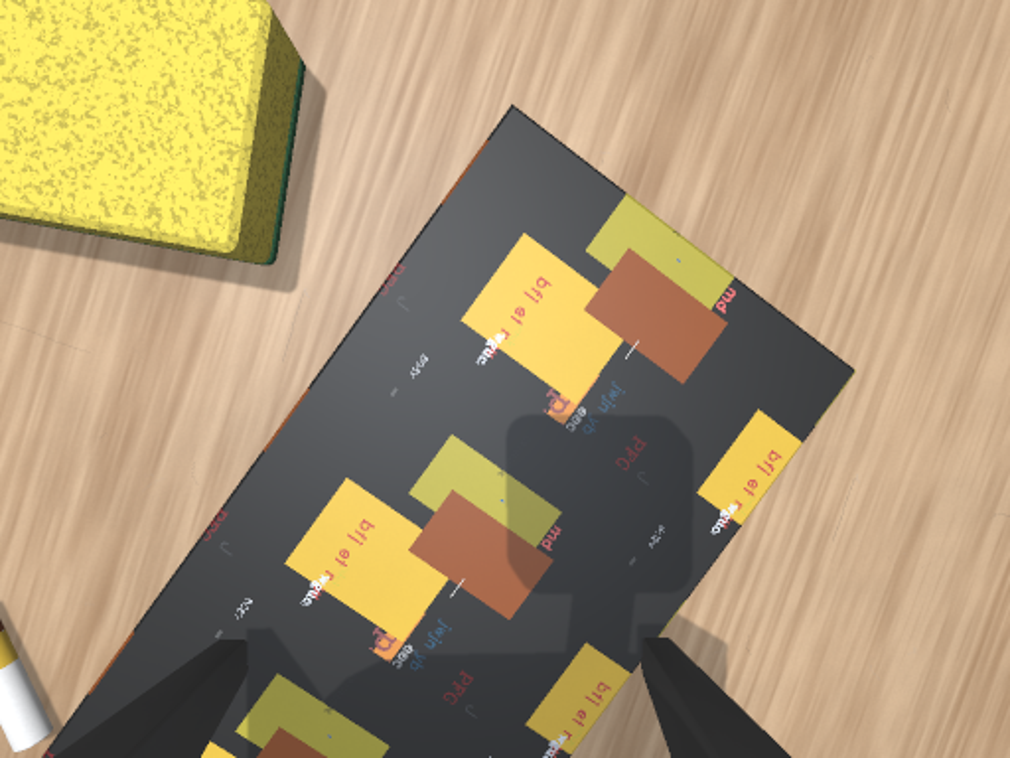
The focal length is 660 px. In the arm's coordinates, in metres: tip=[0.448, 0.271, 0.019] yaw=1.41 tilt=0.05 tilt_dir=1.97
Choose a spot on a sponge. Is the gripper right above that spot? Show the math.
Sponge: pixel (150, 121)
Spot straight below the gripper: (447, 627)
Error right in the image: about -0.070 m
Error up in the image: about 0.121 m
Image right, in the arm's axes = (cos(yaw), sin(yaw)) = (cos(1.41), sin(1.41)) = (0.160, 0.987)
Image up, in the arm's axes = (-sin(yaw), cos(yaw)) = (-0.987, 0.160)
Move = error right * image right + error up * image up = -0.070 * (0.160, 0.987) + 0.121 * (-0.987, 0.160) = (-0.131, -0.050) m
Target = tip + move = (0.448, 0.271) + (-0.131, -0.050) = (0.317, 0.221) m
Distance to move = sqrt((-0.131)^2 + (-0.050)^2) = 0.140 m
Lined up (within 0.02 m)? 0.140 >= 0.02, so no
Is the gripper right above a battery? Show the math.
Battery: pixel (18, 699)
Spot straight below the gripper: (447, 627)
Error right in the image: about -0.127 m
Error up in the image: about -0.038 m
Image right, in the arm's axes = (cos(yaw), sin(yaw)) = (cos(1.41), sin(1.41)) = (0.160, 0.987)
Image up, in the arm's axes = (-sin(yaw), cos(yaw)) = (-0.987, 0.160)
Move = error right * image right + error up * image up = -0.127 * (0.160, 0.987) + (-0.038) * (-0.987, 0.160) = (0.017, -0.131) m
Target = tip + move = (0.448, 0.271) + (0.017, -0.131) = (0.465, 0.140) m
Distance to move = sqrt(0.017^2 + (-0.131)^2) = 0.132 m
Lined up (within 0.02 m)? 0.132 >= 0.02, so no
